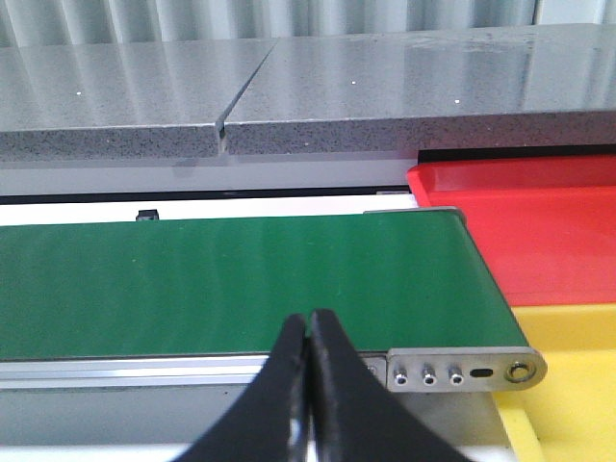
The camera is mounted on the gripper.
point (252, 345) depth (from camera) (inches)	10.2
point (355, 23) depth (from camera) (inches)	40.8
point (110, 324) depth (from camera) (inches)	11.0
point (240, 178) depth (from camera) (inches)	22.4
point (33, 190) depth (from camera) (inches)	23.1
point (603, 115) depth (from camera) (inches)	19.4
